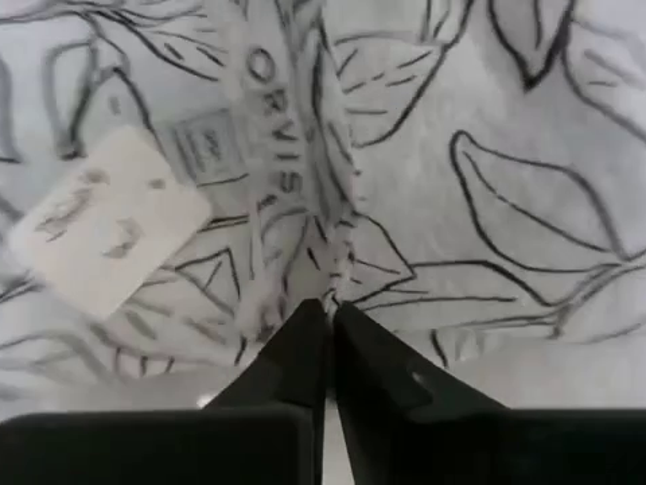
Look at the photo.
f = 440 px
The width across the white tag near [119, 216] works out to 2.0 inches.
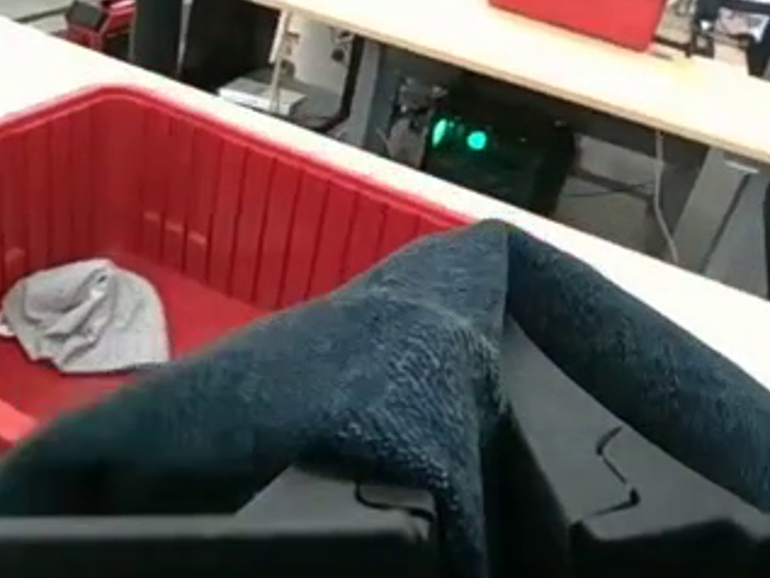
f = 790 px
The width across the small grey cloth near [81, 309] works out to 5.6 inches.
